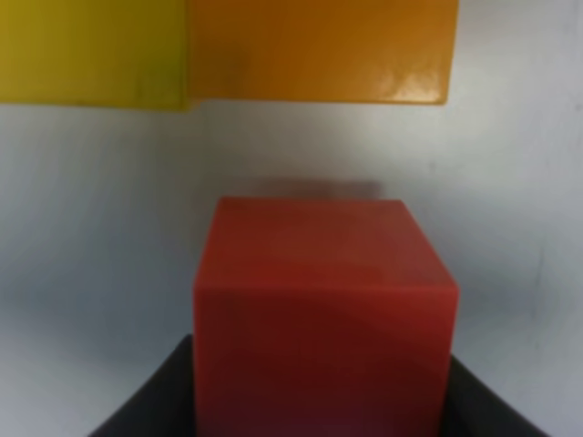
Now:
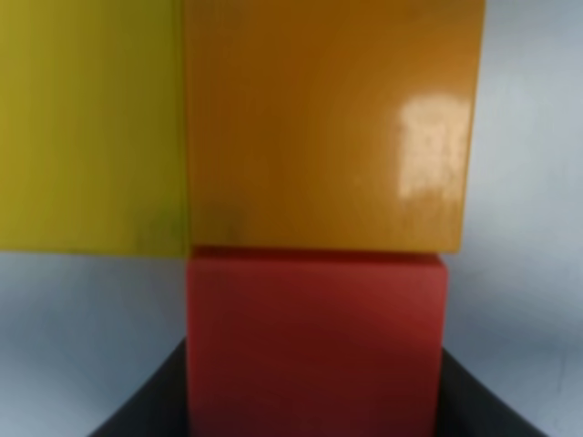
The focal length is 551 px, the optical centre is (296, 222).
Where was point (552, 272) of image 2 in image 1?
[532, 164]
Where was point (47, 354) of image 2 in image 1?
[44, 249]
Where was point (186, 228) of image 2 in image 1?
[185, 78]
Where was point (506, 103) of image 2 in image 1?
out of view
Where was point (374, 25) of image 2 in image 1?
out of view
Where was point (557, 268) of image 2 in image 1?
[537, 159]
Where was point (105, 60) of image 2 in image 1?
out of view
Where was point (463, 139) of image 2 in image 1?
out of view
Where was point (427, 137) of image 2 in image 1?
out of view
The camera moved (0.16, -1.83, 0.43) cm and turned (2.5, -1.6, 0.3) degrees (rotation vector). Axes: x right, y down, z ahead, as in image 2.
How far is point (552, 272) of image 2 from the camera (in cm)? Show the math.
In image 1: (532, 164)
Lens distortion: small
With the camera's turn undone = (532, 164) rotated by (-2.5, 1.6, -0.3) degrees = (549, 186)
Parallax in y = 186 - 272 = -86 px
Pixels from centre = 186 - 222 = -36 px
Depth = (focal length · move down - pixels from centre · move ahead) / parallax = (551 · (-1.83) - (-36) · 0.43) / (-86) = (-1008.33 - (-15.48)) / (-86) = -992.85 / (-86) = 11.5 cm
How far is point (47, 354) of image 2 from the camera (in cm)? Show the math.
In image 1: (44, 249)
Lens distortion: small
With the camera's turn undone = (44, 249) rotated by (-2.5, 1.6, -0.3) degrees = (62, 274)
Parallax in y = 274 - 354 = -80 px
Pixels from centre = 274 - 222 = 52 px
Depth = (focal length · move down - pixels from centre · move ahead) / parallax = (551 · (-1.83) - 52 · 0.43) / (-80) = (-1008.33 - 22.36) / (-80) = -1030.69 / (-80) = 12.9 cm
